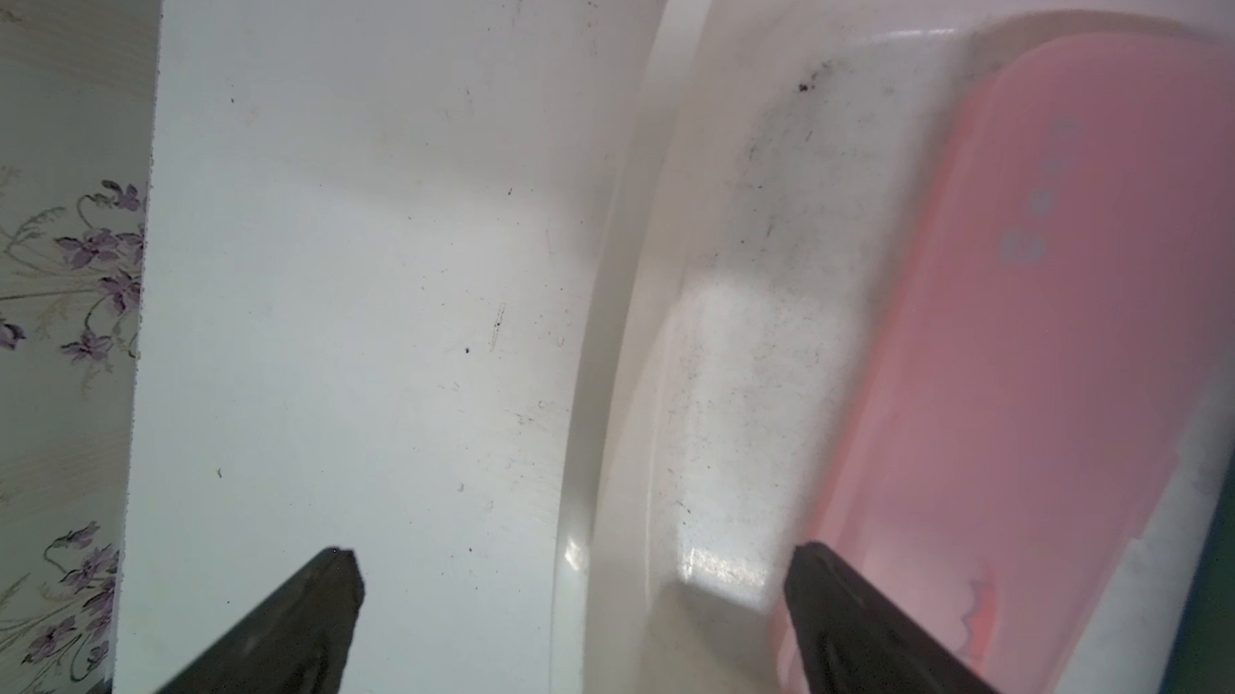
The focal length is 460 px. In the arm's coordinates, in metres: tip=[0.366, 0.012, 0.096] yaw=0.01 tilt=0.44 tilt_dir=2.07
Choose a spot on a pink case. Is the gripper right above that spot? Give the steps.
Pink case: pixel (1061, 329)
Going straight down, the gripper lands at: (587, 537)
Error right in the picture: about 0.139 m
Error up in the picture: about 0.040 m
Picture right, in the arm's axes = (cos(yaw), sin(yaw)) = (cos(0.01), sin(0.01)) = (1.000, 0.010)
Picture up, in the arm's axes = (-sin(yaw), cos(yaw)) = (-0.010, 1.000)
Move = error right * picture right + error up * picture up = 0.139 * (1.000, 0.010) + 0.040 * (-0.010, 1.000) = (0.139, 0.041) m
New position = tip + move = (0.366, 0.012) + (0.139, 0.041) = (0.505, 0.053) m
Distance to move = sqrt(0.139^2 + 0.041^2) = 0.145 m
Lined up (within 0.02 m)? 0.145 >= 0.02, so no
